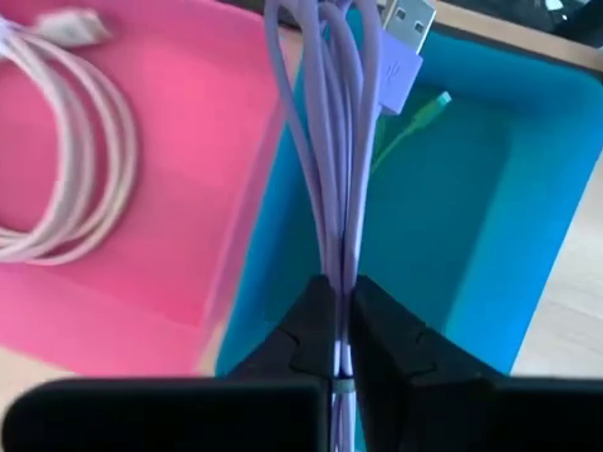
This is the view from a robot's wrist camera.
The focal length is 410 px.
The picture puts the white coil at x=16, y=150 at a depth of 0.257 m.
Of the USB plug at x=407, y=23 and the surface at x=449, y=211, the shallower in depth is the USB plug at x=407, y=23.
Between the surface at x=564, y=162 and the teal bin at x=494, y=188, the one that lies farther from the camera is the teal bin at x=494, y=188.
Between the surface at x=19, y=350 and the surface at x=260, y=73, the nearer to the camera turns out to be the surface at x=260, y=73.
